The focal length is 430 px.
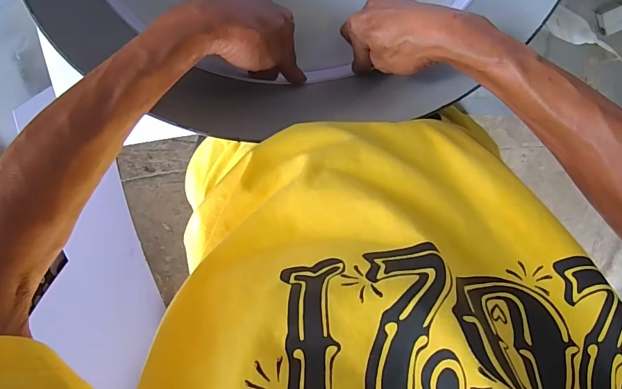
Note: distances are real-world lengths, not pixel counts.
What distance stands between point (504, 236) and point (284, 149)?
6.00 inches

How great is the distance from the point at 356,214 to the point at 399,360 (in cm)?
9.0

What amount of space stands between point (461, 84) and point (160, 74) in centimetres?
24.1

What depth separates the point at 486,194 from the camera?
0.790 ft

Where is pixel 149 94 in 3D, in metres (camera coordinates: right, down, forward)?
(-0.108, -0.069, 0.268)

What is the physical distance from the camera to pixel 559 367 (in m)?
0.162

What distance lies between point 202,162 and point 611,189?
1.231 feet

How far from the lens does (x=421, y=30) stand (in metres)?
0.291

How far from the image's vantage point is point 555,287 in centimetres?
18.9

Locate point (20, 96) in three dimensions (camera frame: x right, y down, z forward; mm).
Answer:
(-808, -301, 973)

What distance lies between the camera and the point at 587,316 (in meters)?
0.170

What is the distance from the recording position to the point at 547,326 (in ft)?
0.593

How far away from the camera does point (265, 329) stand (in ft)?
0.591

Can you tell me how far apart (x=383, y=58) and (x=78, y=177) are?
243mm

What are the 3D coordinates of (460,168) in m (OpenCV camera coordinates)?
(0.095, -0.018, 0.261)

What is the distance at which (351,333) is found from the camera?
0.572ft

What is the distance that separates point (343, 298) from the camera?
184 mm
